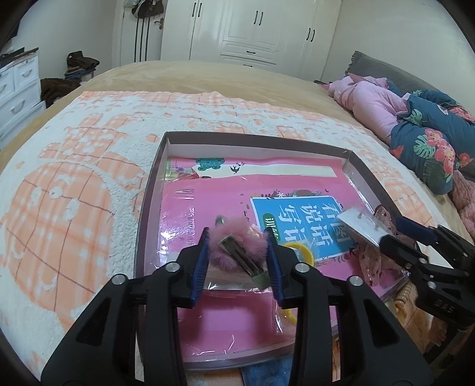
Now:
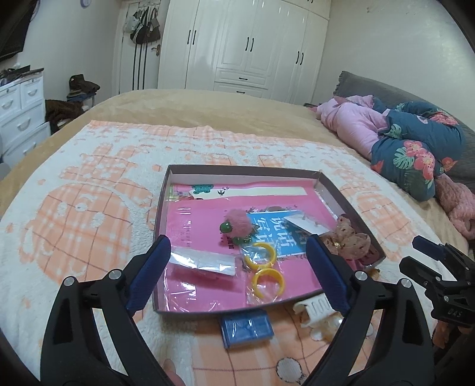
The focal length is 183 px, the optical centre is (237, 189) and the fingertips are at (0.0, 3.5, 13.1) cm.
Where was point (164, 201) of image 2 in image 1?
[156, 180]
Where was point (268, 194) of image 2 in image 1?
[293, 173]
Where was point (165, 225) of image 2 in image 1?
[158, 217]
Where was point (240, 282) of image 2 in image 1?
[268, 301]
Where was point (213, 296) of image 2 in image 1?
[231, 324]
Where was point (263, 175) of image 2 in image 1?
[285, 149]
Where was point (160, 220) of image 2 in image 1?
[149, 209]
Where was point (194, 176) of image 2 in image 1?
[199, 146]
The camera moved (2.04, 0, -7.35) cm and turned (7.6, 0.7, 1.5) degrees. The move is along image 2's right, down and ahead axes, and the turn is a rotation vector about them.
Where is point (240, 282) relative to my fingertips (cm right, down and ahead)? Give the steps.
In image 1: (268, 301)
Lens distortion: too large to triangulate
Estimated depth ≈ 18.4 cm
Right of the camera ≈ 0.4 cm
Down from the camera ≈ 10.3 cm
From the fingertips = (right, down, depth) − fingertips = (0.4, 10.3, 18.4) − (0.0, 3.5, 13.1) = (0.4, 6.8, 5.3) cm
Between the fingers? no
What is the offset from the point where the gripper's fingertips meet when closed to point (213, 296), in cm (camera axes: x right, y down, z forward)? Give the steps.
In image 1: (231, 324)
Lens distortion: too large to triangulate
Estimated depth ≈ 16.5 cm
Right of the camera ≈ -2.4 cm
Down from the camera ≈ 11.0 cm
From the fingertips = (right, down, depth) − fingertips = (-2.4, 11.0, 16.5) − (0.0, 3.5, 13.1) = (-2.4, 7.5, 3.4) cm
Between the fingers? no
